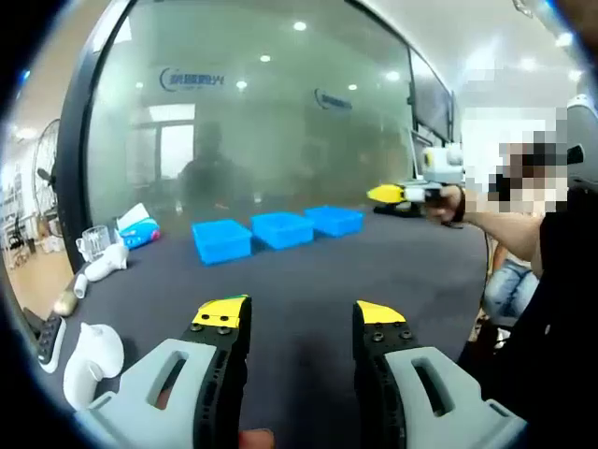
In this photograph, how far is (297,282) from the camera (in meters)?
0.321

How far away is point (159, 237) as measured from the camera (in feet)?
1.557

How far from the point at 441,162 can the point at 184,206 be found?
70.5 centimetres

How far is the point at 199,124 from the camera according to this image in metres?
0.536

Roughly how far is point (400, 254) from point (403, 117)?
120.5cm

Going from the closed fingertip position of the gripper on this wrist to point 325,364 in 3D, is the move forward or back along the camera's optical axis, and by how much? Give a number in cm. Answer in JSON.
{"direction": "forward", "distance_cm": 3.5}

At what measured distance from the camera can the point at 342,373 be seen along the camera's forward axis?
14.6cm

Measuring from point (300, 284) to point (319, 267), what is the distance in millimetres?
71

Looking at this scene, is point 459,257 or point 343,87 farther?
point 343,87

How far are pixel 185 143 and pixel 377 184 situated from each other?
1005 millimetres

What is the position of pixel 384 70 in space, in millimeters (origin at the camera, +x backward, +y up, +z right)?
(-978, 996, 533)

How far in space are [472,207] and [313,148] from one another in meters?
0.668

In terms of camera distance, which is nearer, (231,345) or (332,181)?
(231,345)

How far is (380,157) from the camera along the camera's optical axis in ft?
3.529

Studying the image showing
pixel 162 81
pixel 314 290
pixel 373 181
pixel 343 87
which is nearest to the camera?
pixel 314 290

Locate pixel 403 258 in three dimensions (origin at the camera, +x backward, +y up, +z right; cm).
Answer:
(-39.5, -8.8, 21.7)

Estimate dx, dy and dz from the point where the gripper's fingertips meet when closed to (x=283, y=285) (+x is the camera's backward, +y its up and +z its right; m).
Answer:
(-0.187, -0.059, -0.033)

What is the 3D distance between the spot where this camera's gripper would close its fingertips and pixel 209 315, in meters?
0.063

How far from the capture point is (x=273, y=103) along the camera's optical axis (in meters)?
0.663

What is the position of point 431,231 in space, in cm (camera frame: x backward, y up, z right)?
(-57.8, -4.3, 43.0)

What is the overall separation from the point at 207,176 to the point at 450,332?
724 millimetres

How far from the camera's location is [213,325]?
0.072m

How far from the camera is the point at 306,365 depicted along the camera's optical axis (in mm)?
159

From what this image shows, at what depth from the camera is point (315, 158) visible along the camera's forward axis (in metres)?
0.826

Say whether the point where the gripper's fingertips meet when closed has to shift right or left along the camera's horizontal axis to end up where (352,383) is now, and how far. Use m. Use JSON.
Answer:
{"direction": "right", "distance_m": 0.047}

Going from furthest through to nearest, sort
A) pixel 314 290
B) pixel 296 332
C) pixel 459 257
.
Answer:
pixel 459 257
pixel 314 290
pixel 296 332
